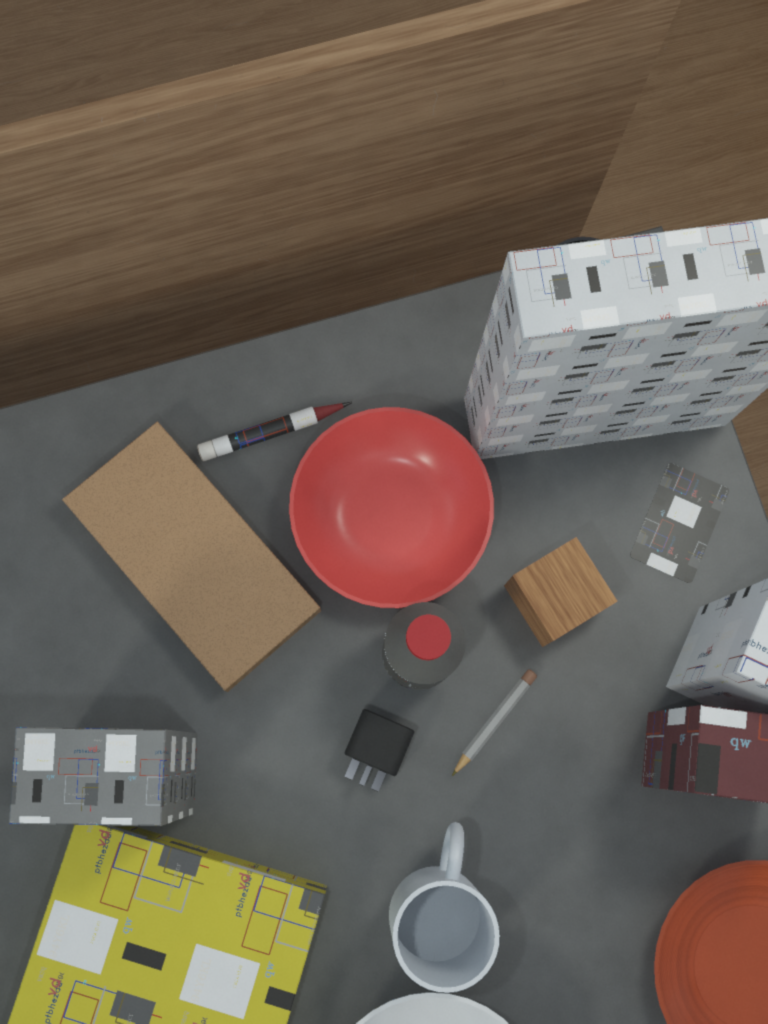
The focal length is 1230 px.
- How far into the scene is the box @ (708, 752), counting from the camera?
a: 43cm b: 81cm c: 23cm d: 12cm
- b
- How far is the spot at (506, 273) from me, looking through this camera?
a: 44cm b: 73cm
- b
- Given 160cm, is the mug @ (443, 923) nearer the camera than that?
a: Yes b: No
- a
